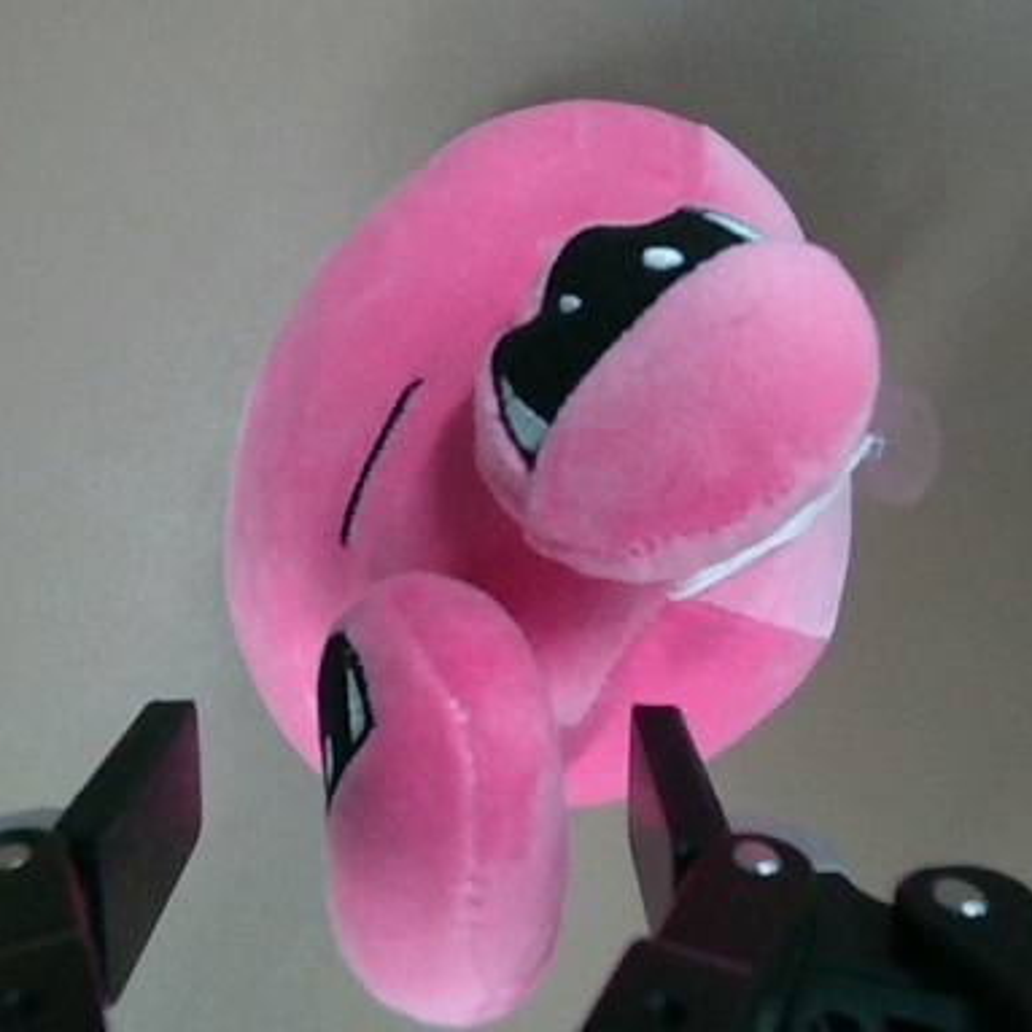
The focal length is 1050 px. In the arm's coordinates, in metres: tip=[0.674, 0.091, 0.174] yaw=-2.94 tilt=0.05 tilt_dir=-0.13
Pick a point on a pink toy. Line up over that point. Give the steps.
Pink toy: at (421, 467)
Where the gripper would land: (412, 791)
Offset right in the image ≈ 0.000 m
Offset up in the image ≈ 0.048 m
Image right, in the arm's axes = (cos(yaw), sin(yaw)) = (cos(-2.94), sin(-2.94)) = (-0.980, -0.200)
Image up, in the arm's axes = (-sin(yaw), cos(yaw)) = (0.200, -0.980)
Move = offset right * image right + offset up * image up = 0.000 * (-0.980, -0.200) + 0.048 * (0.200, -0.980) = (0.010, -0.047) m
Target = tip + move = (0.674, 0.091) + (0.010, -0.047) = (0.684, 0.044) m
Length of the move = sqrt(0.010^2 + (-0.047)^2) = 0.048 m
Lined up to begin with (within 0.02 m)? 0.048 >= 0.02, so no
